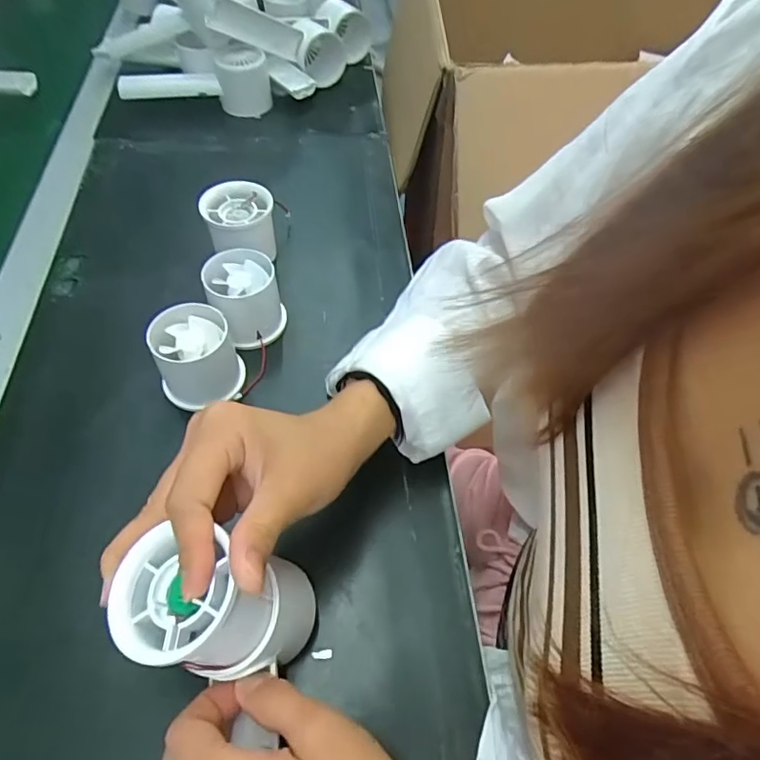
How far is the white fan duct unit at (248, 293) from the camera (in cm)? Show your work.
Endpoints: (229, 249), (256, 348)
Physical size: about 7.6 cm
Size in pixels = sqrt((256 - 229)^2 + (348 - 249)^2) = 103 px
Focal length: about 550 px
Depth = focal length * physical size / size in pixels = 550 * 7.6 / 103 = 40.6 cm
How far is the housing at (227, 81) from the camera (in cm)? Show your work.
Endpoints: (119, 78), (272, 101)
Physical size: about 16.6 cm
Size in pixels = sqrt((272 - 119)^2 + (101 - 78)^2) = 155 px
Depth = focal length * physical size / size in pixels = 550 * 16.6 / 155 = 58.9 cm
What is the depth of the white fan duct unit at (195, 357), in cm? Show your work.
Endpoints: (176, 304), (212, 403)
Physical size: about 7.2 cm
Size in pixels = sqrt((212 - 176)^2 + (403 - 304)^2) = 105 px
Depth = focal length * physical size / size in pixels = 550 * 7.2 / 105 = 37.7 cm
